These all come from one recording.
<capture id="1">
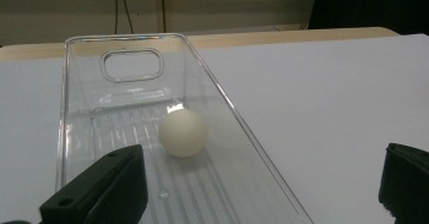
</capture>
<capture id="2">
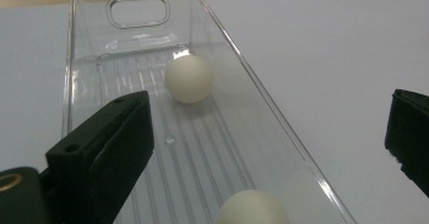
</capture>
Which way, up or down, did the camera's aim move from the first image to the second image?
Down
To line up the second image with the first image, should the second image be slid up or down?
Down
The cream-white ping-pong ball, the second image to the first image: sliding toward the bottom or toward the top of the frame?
Toward the bottom
